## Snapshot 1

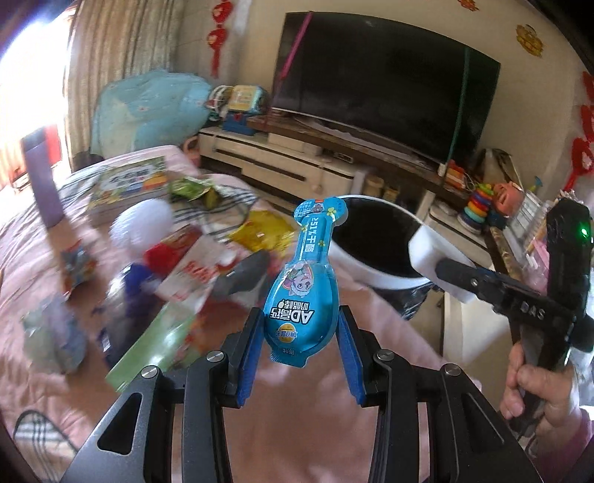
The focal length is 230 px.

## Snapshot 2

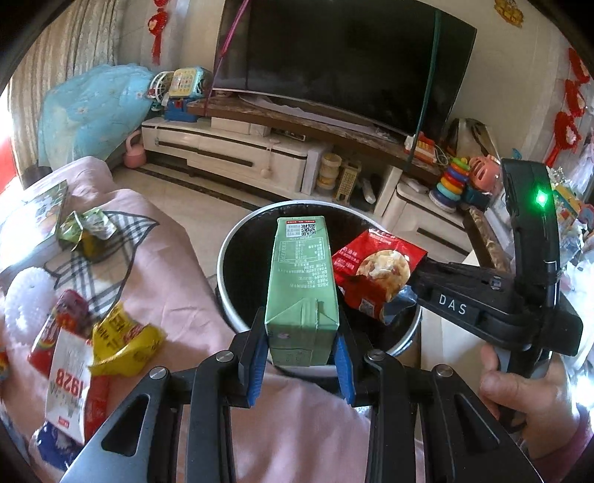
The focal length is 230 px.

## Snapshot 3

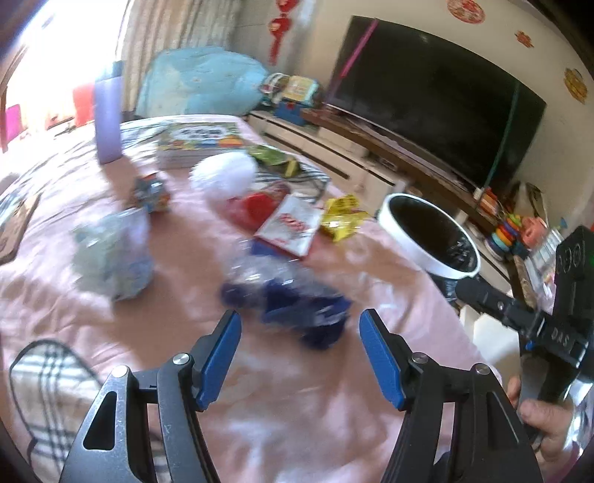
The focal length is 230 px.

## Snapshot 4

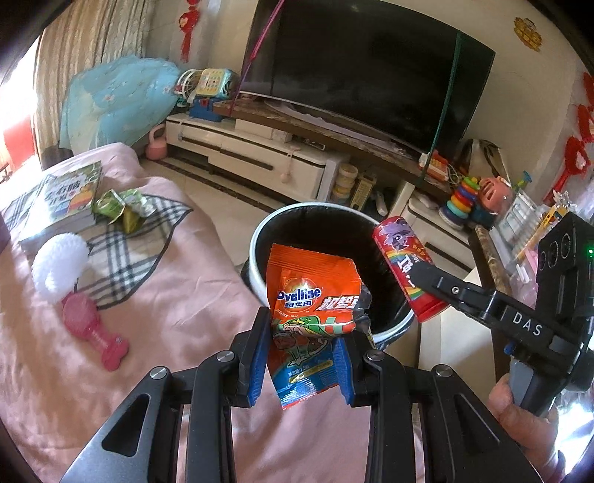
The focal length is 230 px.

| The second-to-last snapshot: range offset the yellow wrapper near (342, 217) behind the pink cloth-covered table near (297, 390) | 11 centimeters |
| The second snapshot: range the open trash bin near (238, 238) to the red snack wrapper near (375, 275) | 14 centimeters |
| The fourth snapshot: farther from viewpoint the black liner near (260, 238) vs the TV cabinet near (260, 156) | the TV cabinet |
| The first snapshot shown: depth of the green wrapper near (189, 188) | 36 centimeters |
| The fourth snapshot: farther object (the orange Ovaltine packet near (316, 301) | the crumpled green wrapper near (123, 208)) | the crumpled green wrapper |
